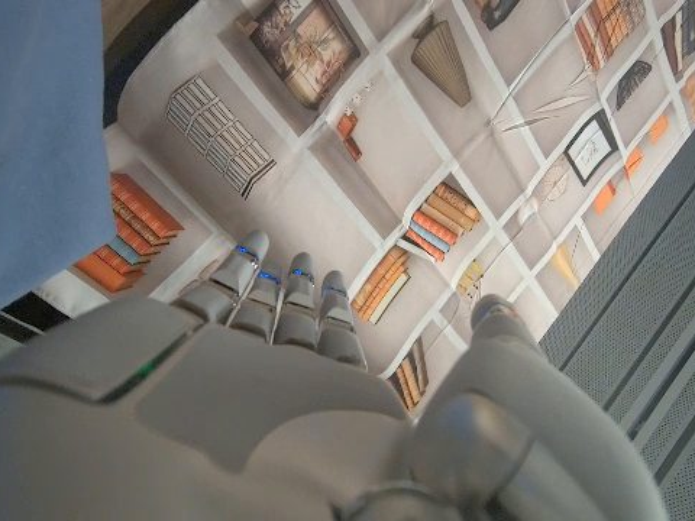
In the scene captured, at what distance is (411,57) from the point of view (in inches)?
19.83

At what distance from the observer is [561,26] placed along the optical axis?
1.880 ft

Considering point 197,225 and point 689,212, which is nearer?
point 197,225

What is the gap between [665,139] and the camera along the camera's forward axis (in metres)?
0.718

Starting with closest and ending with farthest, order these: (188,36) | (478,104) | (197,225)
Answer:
(188,36), (197,225), (478,104)

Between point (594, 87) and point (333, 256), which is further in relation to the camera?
point (594, 87)

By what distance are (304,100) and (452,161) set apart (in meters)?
0.273

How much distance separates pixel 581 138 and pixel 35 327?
0.956 metres

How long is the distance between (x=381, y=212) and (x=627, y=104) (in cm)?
58.3

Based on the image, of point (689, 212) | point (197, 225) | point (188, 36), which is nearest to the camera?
point (188, 36)

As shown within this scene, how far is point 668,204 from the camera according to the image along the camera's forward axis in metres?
1.399

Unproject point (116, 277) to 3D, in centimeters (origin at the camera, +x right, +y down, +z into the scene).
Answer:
(-30.7, 2.1, 42.8)

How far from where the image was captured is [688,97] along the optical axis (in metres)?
0.717

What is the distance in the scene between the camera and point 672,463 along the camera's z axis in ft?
3.202

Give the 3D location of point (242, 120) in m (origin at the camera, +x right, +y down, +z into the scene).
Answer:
(-0.137, -0.168, 0.424)

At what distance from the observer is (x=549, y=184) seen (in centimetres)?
63.5

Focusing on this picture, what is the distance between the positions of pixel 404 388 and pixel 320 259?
29.1 cm

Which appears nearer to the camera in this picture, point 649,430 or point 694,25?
point 694,25

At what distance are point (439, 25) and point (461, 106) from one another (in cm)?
11.5

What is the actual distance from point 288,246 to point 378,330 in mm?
210

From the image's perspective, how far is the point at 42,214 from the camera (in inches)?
8.62

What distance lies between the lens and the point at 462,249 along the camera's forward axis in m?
0.604

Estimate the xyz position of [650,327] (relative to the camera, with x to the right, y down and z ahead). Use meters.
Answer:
(1.116, 0.229, 1.167)
